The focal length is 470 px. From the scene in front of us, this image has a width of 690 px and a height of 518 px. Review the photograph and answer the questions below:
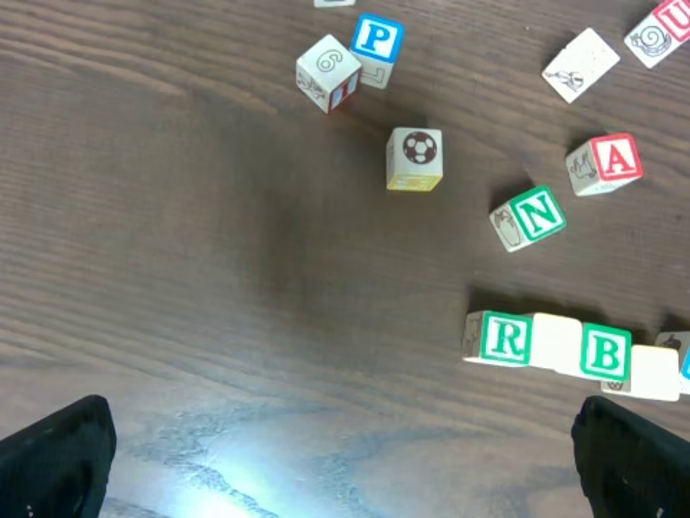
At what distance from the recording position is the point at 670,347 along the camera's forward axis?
0.291 m

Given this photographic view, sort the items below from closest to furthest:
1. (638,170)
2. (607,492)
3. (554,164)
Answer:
(607,492) < (638,170) < (554,164)

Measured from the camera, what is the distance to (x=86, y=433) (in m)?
0.088

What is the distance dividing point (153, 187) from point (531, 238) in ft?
0.775

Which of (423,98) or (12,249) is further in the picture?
(423,98)

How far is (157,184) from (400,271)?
16.4cm

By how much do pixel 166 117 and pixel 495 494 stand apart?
0.314 metres

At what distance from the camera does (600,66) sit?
1.009 ft

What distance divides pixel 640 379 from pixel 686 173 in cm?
16.2

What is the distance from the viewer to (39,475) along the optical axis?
0.075 m

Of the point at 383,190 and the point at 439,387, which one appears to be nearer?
the point at 439,387

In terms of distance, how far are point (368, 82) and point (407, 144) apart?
0.065 meters

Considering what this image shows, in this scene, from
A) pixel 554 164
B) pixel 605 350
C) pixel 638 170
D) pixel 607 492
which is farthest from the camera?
pixel 554 164

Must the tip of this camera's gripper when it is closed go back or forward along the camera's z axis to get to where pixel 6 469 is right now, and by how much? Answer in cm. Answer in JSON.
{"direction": "back", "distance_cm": 2.7}

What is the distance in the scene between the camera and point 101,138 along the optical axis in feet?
0.975

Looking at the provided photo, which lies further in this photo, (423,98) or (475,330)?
(423,98)

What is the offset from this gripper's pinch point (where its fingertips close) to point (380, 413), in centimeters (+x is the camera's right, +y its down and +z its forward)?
(2.3, 6.0, 18.7)

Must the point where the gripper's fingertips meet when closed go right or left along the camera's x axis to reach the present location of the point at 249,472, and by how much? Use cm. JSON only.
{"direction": "left", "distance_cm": 5.3}

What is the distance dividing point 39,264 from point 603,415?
0.303 m

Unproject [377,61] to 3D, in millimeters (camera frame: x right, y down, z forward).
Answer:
(20, -125, 294)

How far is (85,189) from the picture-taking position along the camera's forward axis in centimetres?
29.0

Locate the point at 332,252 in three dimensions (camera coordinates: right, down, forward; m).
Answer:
(-0.008, -0.004, 0.298)

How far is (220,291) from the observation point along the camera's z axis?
0.287m

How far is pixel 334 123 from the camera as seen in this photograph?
31.4cm

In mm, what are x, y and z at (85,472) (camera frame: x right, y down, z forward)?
(-50, 41, 88)

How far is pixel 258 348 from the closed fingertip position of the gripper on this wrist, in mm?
195

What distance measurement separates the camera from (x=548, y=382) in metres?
0.296
